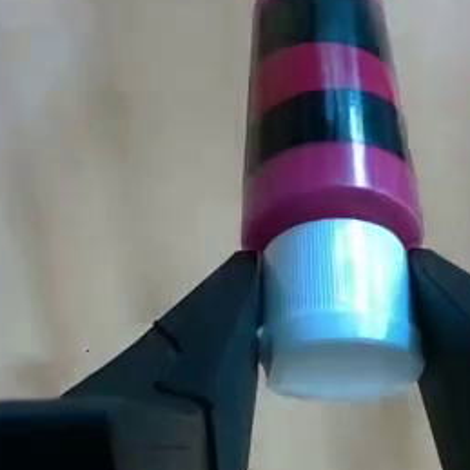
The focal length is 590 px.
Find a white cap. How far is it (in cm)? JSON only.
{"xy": [338, 336], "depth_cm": 8.6}
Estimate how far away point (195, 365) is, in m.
0.065
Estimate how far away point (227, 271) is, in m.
0.096
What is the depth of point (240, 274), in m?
0.093
